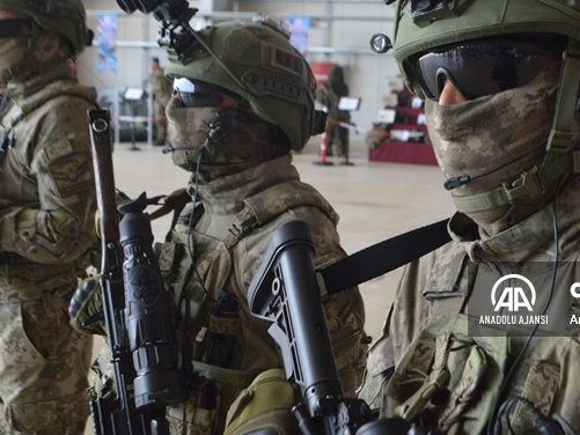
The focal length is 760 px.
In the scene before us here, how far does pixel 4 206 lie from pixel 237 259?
1303 mm

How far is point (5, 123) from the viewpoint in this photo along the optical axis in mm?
3370

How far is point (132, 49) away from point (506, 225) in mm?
19765

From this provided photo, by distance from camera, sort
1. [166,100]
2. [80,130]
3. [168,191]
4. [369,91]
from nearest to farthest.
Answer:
[80,130] → [168,191] → [166,100] → [369,91]

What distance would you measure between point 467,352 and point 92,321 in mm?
1377

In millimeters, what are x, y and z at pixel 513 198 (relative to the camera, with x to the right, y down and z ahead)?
(393, -33, 1311)

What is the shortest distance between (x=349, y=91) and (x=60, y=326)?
50.3 ft

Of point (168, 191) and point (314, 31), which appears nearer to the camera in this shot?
point (168, 191)

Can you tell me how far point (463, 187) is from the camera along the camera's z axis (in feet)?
4.52

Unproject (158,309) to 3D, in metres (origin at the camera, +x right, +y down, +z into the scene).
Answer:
(-0.34, 0.24, 2.08)

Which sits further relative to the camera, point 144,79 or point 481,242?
point 144,79

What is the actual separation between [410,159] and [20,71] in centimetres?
1270

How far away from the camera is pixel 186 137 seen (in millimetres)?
2651

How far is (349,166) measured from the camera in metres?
14.9

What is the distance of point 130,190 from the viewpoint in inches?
424

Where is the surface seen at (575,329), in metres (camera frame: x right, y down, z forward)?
(0.46, 0.18, 1.19)

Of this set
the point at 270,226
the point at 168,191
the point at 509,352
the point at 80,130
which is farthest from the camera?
the point at 168,191

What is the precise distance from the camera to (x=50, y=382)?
122 inches

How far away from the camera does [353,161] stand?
15.9m

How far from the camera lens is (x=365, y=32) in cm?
1791

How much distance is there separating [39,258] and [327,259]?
52.3 inches

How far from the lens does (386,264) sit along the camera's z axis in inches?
60.2

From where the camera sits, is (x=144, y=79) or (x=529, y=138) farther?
(x=144, y=79)
